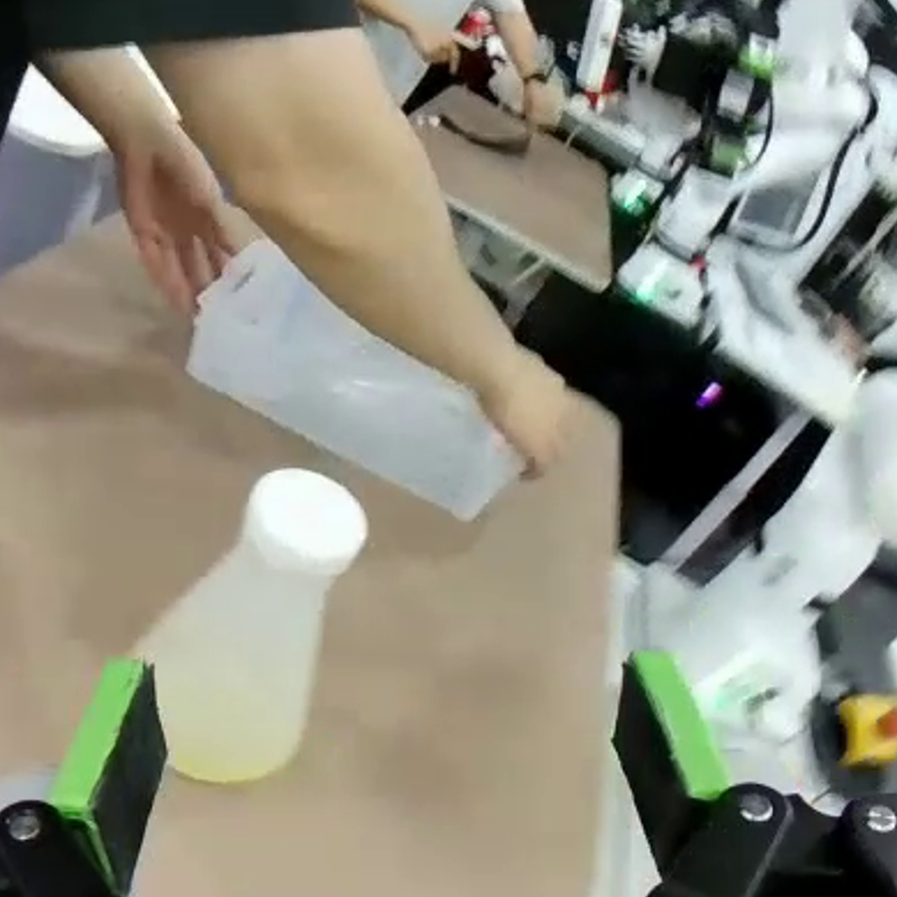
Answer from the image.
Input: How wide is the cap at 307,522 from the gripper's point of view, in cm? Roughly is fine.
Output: About 5 centimeters
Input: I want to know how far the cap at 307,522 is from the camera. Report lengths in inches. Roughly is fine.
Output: About 14 inches
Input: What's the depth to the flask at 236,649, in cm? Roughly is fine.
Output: About 38 centimeters
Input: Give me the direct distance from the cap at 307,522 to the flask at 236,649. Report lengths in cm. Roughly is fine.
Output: About 8 centimeters
